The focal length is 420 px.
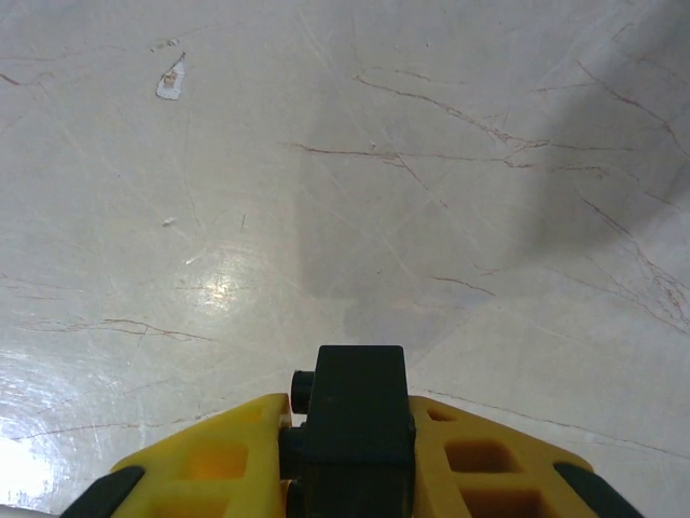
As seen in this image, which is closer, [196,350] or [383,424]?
[383,424]

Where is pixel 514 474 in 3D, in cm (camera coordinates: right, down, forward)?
(2.5, 3.1, 6.0)

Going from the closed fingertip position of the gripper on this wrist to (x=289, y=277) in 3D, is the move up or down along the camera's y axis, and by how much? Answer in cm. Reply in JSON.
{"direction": "up", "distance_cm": 3.0}

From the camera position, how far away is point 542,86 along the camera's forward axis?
9.9 centimetres

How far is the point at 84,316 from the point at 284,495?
0.287ft

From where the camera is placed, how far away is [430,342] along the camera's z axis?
127mm

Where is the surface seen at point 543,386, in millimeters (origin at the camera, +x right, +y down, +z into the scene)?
(64, 40, 132)

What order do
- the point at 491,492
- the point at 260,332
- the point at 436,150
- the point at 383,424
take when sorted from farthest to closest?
the point at 260,332
the point at 436,150
the point at 383,424
the point at 491,492

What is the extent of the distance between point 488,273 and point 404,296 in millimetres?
24

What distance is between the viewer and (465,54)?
0.096 metres

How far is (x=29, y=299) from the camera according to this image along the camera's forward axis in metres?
0.124

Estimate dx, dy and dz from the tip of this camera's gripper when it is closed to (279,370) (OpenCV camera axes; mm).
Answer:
(-20, -1, 39)

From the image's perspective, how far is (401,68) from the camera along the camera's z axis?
0.098 metres

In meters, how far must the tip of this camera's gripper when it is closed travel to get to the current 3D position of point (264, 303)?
0.044

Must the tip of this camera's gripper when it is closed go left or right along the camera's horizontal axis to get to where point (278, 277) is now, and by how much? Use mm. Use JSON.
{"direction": "left", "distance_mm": 19}

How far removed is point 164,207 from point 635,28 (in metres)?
0.120

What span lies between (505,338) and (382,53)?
0.281 feet

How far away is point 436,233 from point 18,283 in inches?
4.72

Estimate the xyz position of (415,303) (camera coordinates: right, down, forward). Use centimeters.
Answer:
(2.2, 1.2, 12.2)

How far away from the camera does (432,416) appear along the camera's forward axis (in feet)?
0.264

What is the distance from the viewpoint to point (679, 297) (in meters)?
0.119

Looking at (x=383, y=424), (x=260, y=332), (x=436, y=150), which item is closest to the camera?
(x=383, y=424)

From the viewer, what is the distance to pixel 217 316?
0.409 feet

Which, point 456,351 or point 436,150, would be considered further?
point 456,351

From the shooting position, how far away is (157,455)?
0.066 m

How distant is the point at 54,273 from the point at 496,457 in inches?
4.82

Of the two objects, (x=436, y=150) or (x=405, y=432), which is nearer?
(x=405, y=432)
